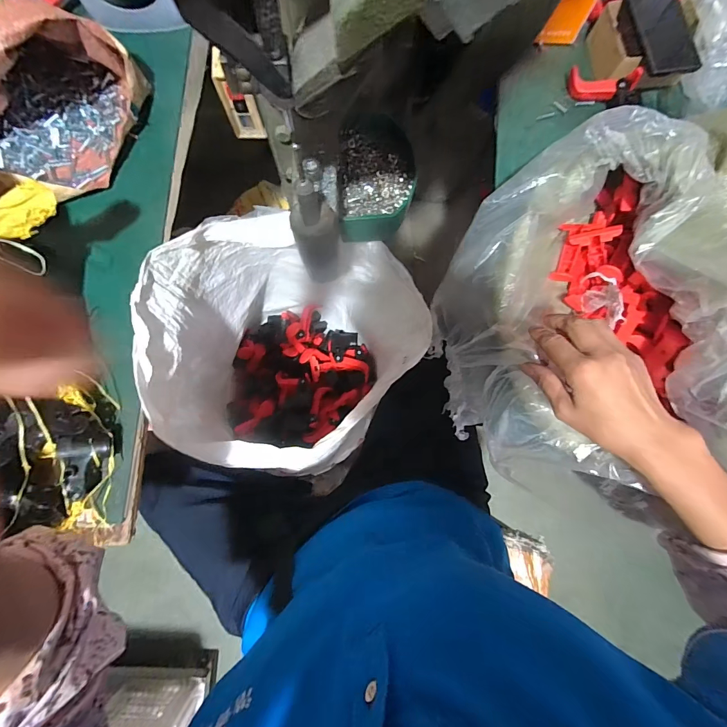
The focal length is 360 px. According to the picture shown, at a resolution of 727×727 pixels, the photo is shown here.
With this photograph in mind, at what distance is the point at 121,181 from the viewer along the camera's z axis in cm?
46.4

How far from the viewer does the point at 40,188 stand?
33.0cm

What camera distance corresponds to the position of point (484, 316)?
41.7 cm

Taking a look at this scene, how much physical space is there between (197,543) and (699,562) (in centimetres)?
55.3

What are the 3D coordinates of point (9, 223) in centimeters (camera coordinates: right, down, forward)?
(-32.0, -12.7, 32.8)

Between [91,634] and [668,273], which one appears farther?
[668,273]

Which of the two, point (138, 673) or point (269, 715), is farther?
point (138, 673)

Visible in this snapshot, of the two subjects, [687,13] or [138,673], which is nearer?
[687,13]

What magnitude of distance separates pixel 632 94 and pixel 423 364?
17.34 inches

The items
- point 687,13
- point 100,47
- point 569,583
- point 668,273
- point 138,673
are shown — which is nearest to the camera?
point 668,273

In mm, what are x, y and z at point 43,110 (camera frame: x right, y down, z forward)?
(-395, -312, 447)

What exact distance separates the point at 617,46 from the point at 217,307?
0.647m

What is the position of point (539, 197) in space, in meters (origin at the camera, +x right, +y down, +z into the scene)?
(0.195, -0.184, 0.402)

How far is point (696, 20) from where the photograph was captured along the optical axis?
0.445 metres

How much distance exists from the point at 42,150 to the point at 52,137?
20 mm

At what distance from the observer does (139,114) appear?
468 millimetres

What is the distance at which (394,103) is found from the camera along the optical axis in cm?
48.4

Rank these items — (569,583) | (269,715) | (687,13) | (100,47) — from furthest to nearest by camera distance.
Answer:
(569,583)
(687,13)
(100,47)
(269,715)

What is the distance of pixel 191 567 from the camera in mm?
499

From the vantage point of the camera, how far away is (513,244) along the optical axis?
40.7cm

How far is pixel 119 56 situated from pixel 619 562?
149.5cm

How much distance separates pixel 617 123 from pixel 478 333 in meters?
0.236

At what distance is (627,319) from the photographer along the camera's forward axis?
42.5 cm
